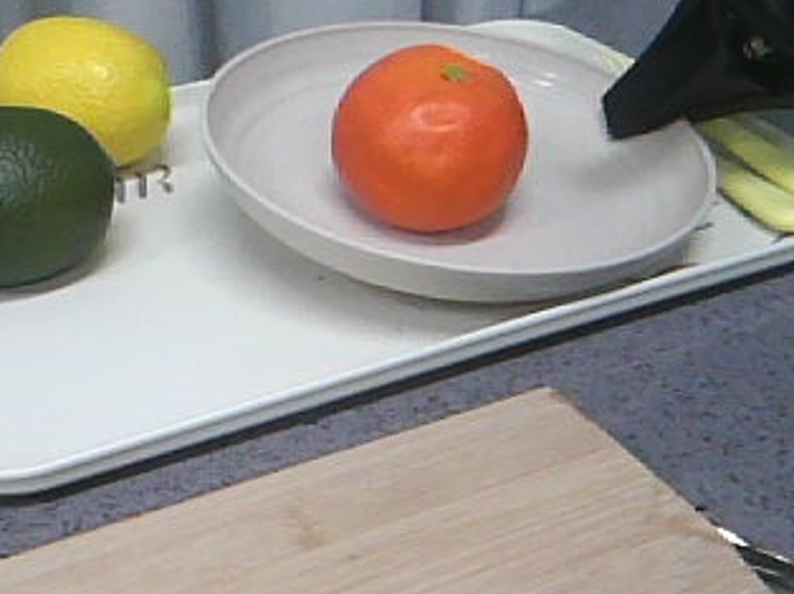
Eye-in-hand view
[request] Is the orange at pixel (x=426, y=137) more than 4 cm in width?
[reply] yes
[request] What's the length of the vector from the orange at pixel (x=426, y=137) to the plate at pixel (x=600, y=213) (centimetres)? Round it. Answer in a sentence.
[reply] The straight-line distance between the orange at pixel (x=426, y=137) and the plate at pixel (x=600, y=213) is 9 cm.
[request] In this picture, how far from the camera is the plate at pixel (x=600, y=213) (centimetres)? Round it. Answer in a sentence.
[reply] The plate at pixel (x=600, y=213) has a depth from the camera of 49 cm.
